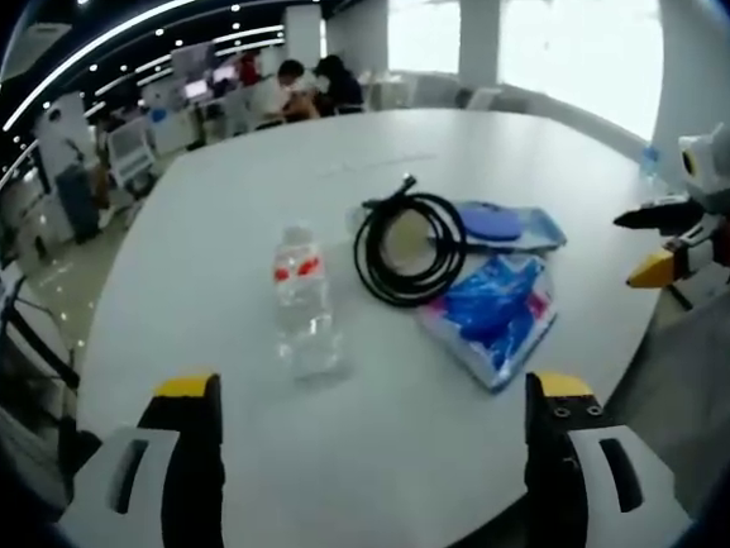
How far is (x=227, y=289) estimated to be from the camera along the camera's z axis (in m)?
0.287

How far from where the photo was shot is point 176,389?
0.252ft

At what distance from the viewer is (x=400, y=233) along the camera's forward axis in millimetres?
283

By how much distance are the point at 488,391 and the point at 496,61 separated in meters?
3.076

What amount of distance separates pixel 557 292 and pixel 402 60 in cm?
437.2

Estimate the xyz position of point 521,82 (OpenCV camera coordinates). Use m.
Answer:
(1.546, -1.874, 1.807)

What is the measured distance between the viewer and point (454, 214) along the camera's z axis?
0.242 m

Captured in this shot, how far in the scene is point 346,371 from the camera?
21.5 cm

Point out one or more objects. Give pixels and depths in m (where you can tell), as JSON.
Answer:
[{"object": "cable coil", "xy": [409, 247]}, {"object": "bench", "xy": [335, 472], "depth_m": 0.153}, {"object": "bottle", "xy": [304, 305], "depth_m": 0.221}]

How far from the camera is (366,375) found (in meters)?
0.213

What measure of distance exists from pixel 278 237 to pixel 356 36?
18.407 ft

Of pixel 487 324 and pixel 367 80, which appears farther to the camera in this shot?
pixel 367 80

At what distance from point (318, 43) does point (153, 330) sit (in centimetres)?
592.8

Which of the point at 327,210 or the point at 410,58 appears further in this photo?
the point at 410,58

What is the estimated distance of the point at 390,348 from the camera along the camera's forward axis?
0.755 feet

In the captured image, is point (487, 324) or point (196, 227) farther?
point (196, 227)

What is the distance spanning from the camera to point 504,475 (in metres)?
0.137

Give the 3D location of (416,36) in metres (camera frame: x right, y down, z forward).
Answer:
(0.717, -3.365, 2.638)
